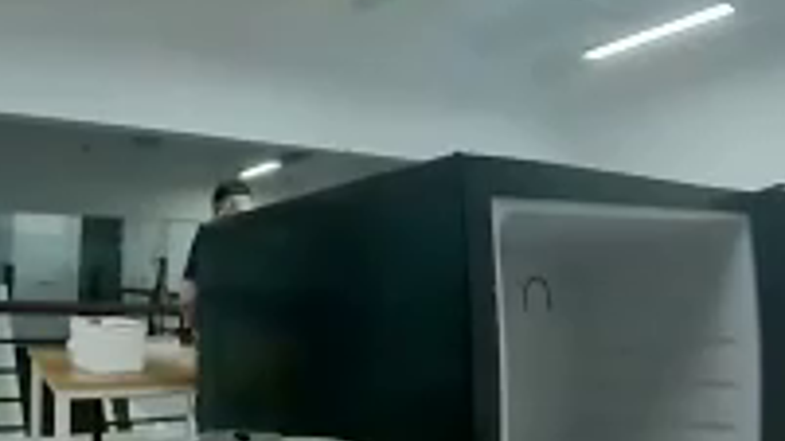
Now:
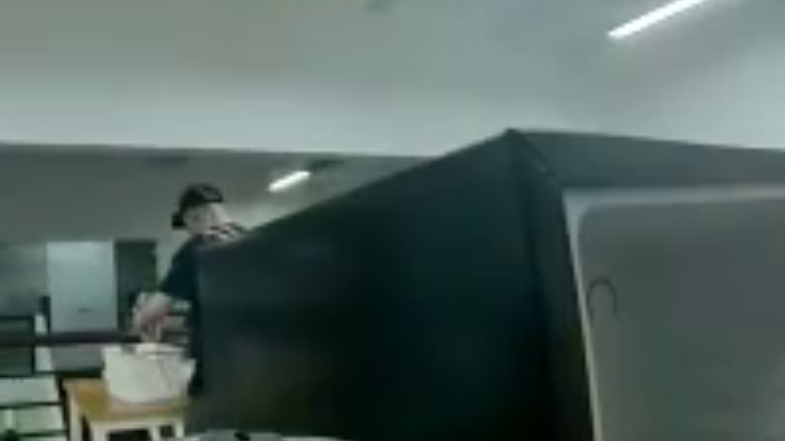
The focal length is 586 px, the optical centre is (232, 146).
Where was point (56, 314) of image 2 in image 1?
[18, 283]
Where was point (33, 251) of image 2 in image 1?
out of view
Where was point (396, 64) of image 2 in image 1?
[375, 66]
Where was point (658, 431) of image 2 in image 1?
[576, 413]
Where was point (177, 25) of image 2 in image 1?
[165, 10]
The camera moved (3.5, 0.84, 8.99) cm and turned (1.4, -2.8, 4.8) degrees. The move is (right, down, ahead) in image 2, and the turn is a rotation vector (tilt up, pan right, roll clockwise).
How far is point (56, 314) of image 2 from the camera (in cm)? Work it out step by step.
Match in image 1: (18, 283)
Lens distortion: too large to triangulate
Estimated depth ≈ 445.0 cm
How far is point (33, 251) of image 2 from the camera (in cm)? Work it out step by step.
Match in image 1: out of view, so can't triangulate
Estimated depth ≈ 451.1 cm
